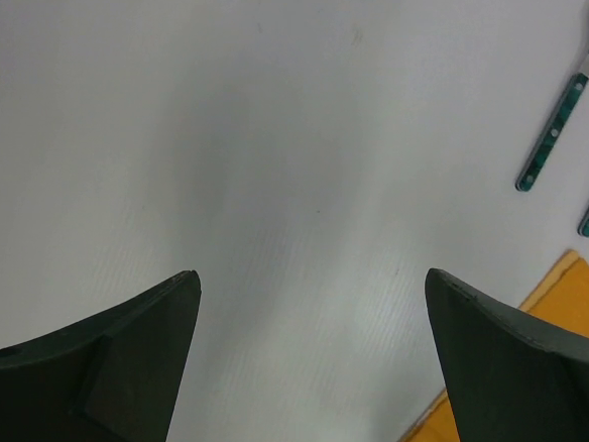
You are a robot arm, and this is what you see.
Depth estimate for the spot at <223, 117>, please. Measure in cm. roughly 31.1 centimeters
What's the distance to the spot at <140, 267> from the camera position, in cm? roughly 30.8 centimeters
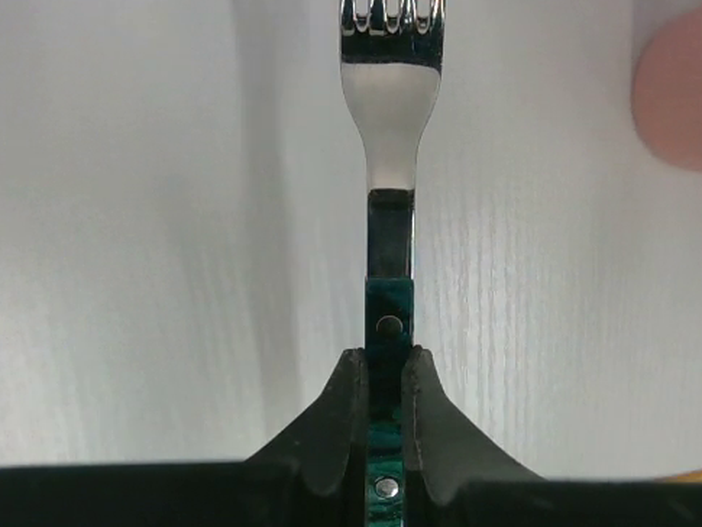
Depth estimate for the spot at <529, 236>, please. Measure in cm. roughly 21.0 centimeters
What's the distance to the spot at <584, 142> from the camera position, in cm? roughly 20.7 centimeters
